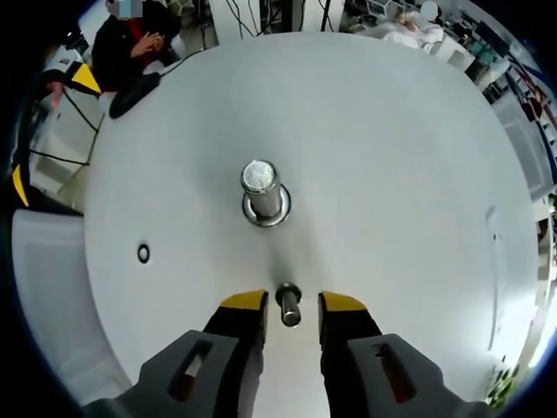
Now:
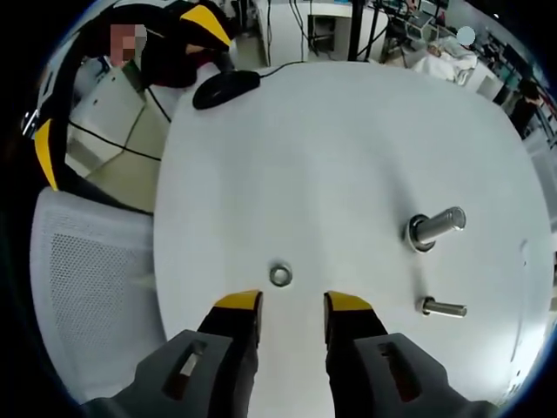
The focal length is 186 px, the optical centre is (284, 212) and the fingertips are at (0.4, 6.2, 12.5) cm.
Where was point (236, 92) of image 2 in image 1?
[140, 96]
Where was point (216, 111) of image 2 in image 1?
[128, 115]
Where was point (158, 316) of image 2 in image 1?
[96, 311]
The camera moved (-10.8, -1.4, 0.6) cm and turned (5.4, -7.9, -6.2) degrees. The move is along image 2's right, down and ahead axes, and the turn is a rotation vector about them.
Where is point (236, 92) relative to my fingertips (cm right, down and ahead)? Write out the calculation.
Match in image 1: (140, 96)
Lens distortion: too large to triangulate
Estimated depth ≈ 21.8 cm
Right of the camera ≈ -6.9 cm
Down from the camera ≈ -17.1 cm
Offset = (right, down, depth) - fingertips = (-6.9, -17.1, 21.8) - (0.4, 6.2, 12.5) = (-7.3, -23.3, 9.3) cm
Between the fingers? no
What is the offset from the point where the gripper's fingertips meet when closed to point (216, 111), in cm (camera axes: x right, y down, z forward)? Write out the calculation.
Match in image 1: (128, 115)
Lens distortion: too large to triangulate
Estimated depth ≈ 22.2 cm
Right of the camera ≈ -9.7 cm
Down from the camera ≈ -14.5 cm
Offset = (right, down, depth) - fingertips = (-9.7, -14.5, 22.2) - (0.4, 6.2, 12.5) = (-10.1, -20.7, 9.7) cm
Between the fingers? no
